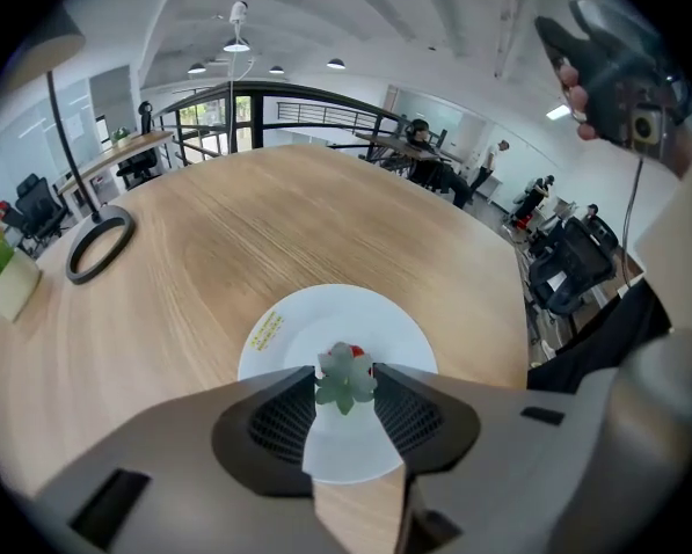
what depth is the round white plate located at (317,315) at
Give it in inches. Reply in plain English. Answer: Roughly 5.7 in from the viewpoint.
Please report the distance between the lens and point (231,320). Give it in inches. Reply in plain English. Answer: Roughly 5.2 in.
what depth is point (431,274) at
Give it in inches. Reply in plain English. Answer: Around 8.7 in.
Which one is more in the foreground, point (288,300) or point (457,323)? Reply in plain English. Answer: Point (288,300) is closest.
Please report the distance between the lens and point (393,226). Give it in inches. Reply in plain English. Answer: 11.0 in from the camera.
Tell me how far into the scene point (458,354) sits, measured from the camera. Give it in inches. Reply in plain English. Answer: Estimated at 6.1 in.
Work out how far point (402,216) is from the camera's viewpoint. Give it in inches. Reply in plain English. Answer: Somewhere near 12.3 in.
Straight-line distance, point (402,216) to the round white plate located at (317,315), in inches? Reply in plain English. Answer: Around 10.2 in.
